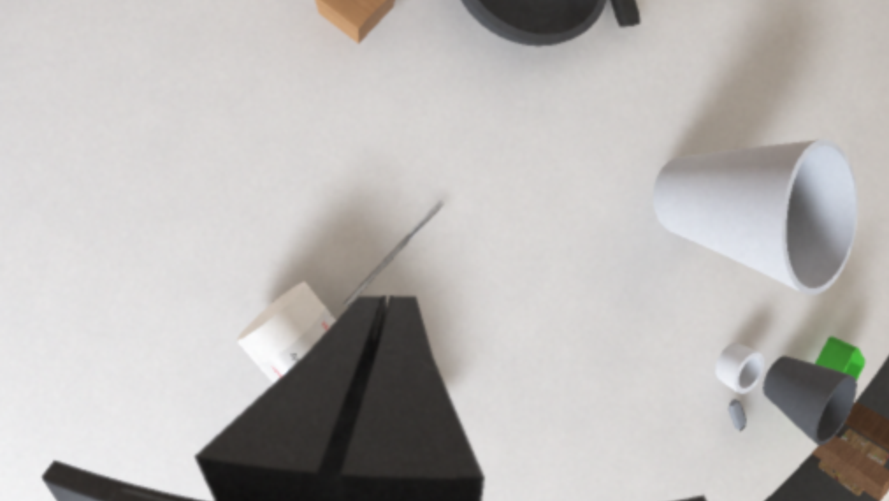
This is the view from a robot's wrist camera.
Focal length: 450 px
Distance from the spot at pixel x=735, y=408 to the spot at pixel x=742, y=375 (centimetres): 3
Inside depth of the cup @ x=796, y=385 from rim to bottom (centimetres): 7
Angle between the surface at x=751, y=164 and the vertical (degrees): 6
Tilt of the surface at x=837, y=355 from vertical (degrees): 1
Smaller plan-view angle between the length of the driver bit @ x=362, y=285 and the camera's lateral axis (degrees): 46
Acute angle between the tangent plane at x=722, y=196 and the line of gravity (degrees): 6
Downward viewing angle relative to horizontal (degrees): 75
